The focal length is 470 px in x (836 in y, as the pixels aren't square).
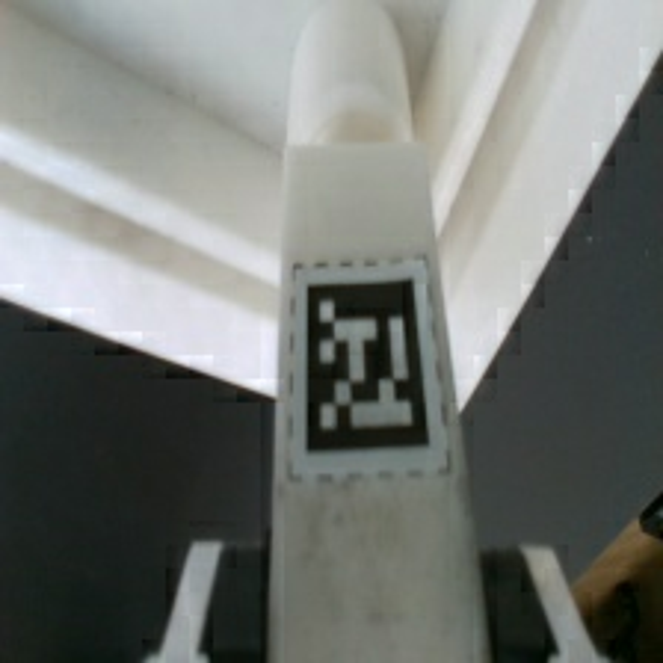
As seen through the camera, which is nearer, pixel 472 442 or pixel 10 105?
pixel 10 105

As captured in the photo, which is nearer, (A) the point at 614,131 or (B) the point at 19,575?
(A) the point at 614,131

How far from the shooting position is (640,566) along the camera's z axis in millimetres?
1581

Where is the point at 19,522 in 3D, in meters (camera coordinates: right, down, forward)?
(-0.158, 0.055, 0.233)

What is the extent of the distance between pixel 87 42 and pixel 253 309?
0.059 metres

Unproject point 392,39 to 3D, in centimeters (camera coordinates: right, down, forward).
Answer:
(1.5, -4.3, 12.4)

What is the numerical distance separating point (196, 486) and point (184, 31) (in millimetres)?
134

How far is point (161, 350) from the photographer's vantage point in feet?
0.453

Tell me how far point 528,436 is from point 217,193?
157mm

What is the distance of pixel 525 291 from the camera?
0.134 m

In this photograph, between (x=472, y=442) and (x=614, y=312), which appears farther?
(x=472, y=442)

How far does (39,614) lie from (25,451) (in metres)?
0.103

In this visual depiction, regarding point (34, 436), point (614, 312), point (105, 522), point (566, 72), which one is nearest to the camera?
point (566, 72)

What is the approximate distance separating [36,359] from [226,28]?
11.6 cm

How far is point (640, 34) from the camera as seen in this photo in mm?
101

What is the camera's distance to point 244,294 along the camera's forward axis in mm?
133

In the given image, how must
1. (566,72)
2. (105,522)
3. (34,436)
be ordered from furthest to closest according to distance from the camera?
(105,522)
(34,436)
(566,72)

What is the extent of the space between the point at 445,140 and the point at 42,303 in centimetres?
11.1

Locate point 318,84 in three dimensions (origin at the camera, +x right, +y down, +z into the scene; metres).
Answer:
(-0.005, -0.034, 0.117)

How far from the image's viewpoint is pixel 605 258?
0.556ft

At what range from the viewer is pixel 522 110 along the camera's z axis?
10.9 centimetres

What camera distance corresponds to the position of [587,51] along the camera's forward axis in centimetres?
10.3

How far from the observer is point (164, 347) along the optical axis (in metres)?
0.138
